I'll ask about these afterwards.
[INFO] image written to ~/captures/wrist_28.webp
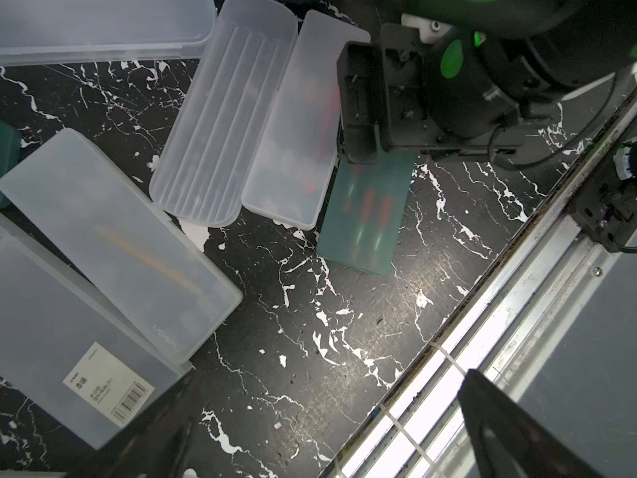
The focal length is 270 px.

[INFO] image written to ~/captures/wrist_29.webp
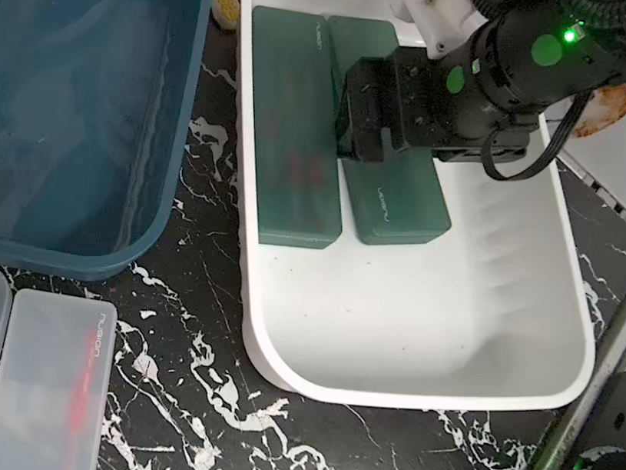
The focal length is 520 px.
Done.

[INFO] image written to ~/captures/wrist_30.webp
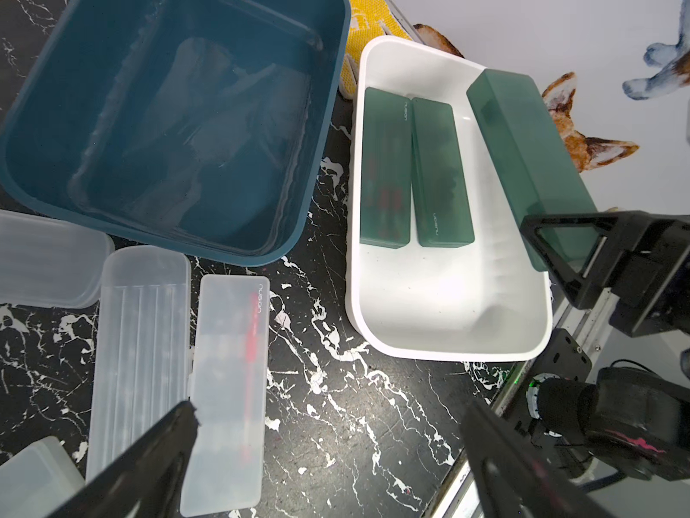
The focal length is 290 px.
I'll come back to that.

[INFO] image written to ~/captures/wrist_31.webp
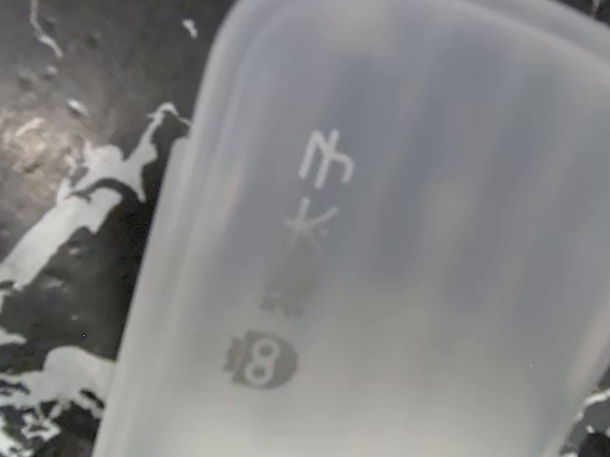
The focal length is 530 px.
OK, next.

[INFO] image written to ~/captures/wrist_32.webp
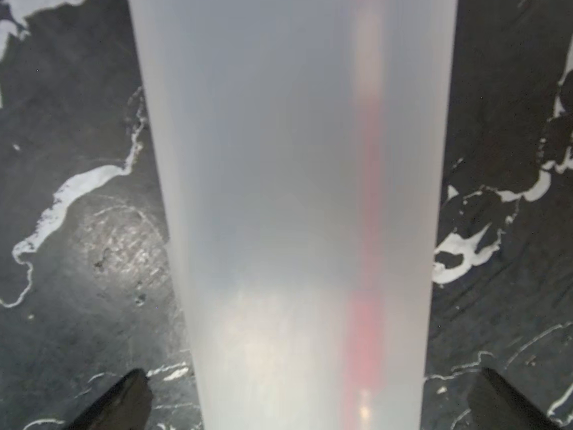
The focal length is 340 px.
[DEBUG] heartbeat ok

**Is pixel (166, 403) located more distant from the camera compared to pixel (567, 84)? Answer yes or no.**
yes

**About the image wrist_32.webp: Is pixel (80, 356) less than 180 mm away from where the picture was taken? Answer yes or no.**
yes

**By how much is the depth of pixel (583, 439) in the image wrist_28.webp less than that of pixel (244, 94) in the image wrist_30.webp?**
99 mm

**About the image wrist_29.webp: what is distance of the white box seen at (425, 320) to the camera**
approximately 437 mm

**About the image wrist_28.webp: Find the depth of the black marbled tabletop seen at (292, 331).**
approximately 246 mm

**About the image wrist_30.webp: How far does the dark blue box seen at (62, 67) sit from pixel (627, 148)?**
approximately 682 mm

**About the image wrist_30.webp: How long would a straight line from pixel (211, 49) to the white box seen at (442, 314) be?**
approximately 424 mm

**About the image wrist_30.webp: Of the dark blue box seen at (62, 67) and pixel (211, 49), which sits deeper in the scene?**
pixel (211, 49)

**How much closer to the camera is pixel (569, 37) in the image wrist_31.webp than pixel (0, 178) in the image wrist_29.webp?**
256 mm

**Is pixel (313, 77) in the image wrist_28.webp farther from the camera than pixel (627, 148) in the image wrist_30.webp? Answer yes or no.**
no

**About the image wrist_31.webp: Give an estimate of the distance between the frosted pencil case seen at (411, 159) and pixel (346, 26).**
approximately 22 mm

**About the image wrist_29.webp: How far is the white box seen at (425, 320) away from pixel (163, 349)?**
approximately 209 mm

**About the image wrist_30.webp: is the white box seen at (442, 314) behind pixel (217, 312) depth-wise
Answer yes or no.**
yes

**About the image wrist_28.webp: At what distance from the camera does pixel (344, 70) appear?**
approximately 158 mm

